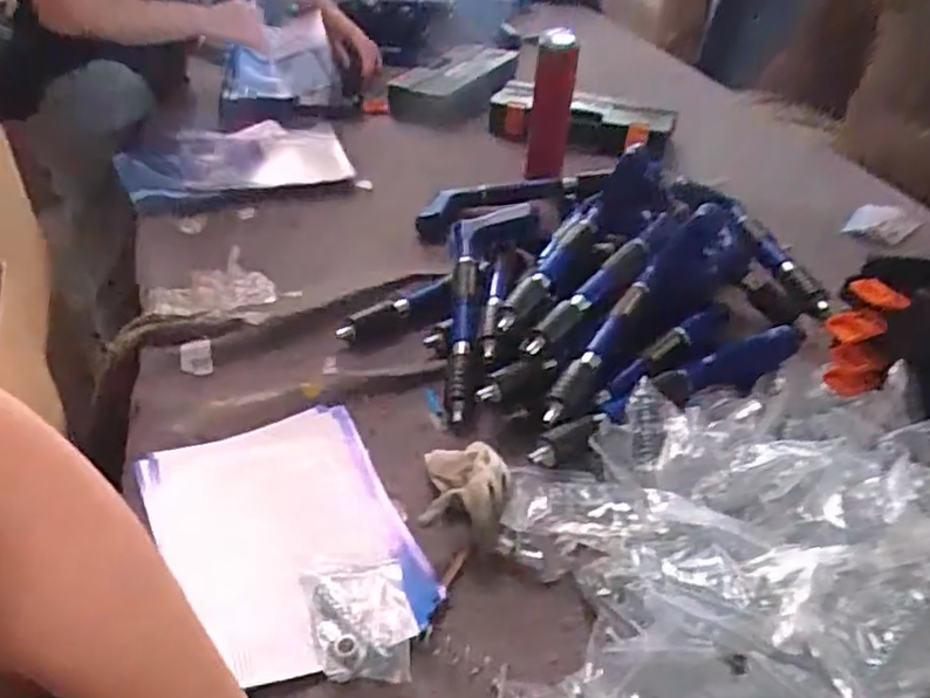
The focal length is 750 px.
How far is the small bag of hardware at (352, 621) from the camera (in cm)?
59.3
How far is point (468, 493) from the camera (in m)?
0.653
